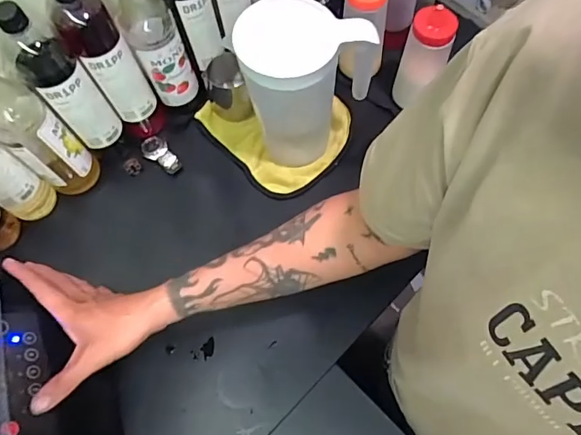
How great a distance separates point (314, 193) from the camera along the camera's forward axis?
0.705 meters

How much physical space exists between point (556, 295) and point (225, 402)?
0.479 m

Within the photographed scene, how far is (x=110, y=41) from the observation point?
59.5cm

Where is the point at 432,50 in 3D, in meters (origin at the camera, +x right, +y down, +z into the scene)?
(0.204, -0.240, 0.635)

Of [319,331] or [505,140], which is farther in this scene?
[319,331]

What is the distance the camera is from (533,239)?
0.230m

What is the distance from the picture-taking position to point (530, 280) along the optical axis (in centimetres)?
23.7

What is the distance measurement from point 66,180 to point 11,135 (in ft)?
0.471

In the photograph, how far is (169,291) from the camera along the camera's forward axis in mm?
481

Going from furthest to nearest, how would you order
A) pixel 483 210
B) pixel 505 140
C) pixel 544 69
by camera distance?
pixel 483 210 → pixel 505 140 → pixel 544 69

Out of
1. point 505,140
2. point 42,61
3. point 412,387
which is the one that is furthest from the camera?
point 42,61

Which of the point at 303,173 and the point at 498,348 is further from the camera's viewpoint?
the point at 303,173

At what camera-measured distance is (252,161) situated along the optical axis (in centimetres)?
73.2

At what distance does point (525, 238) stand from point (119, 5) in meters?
0.603

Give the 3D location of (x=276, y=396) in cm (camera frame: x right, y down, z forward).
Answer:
(-1.7, 23.0, 60.3)

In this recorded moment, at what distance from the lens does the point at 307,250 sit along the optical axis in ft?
1.512

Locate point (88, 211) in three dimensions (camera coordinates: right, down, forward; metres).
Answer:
(-0.314, -0.010, 0.743)

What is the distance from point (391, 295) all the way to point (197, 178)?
1.135 feet

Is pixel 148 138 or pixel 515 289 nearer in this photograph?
pixel 515 289

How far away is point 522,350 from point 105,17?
580mm

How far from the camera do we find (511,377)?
0.268 metres

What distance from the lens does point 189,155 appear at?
2.405 feet

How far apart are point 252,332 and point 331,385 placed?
0.414 feet
